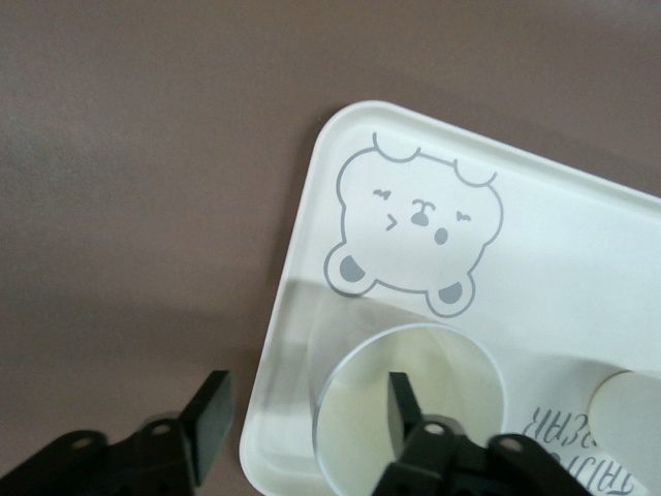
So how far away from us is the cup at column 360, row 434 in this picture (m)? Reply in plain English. Close to 0.212 m.
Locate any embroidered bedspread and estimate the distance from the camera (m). I can't see the embroidered bedspread here.
